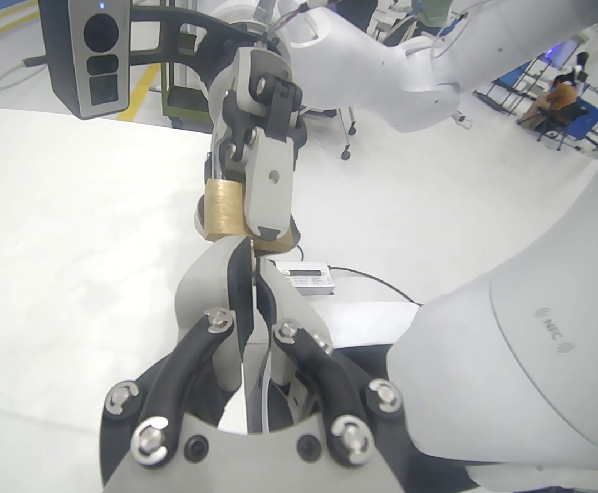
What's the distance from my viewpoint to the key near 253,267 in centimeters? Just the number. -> 12.2
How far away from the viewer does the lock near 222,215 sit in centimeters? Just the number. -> 12.5
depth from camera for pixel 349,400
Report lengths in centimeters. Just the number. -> 6.7
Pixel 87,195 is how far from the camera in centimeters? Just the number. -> 37.3
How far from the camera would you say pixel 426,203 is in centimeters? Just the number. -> 200.5
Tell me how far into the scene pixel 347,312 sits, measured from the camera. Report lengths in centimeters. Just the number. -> 72.8
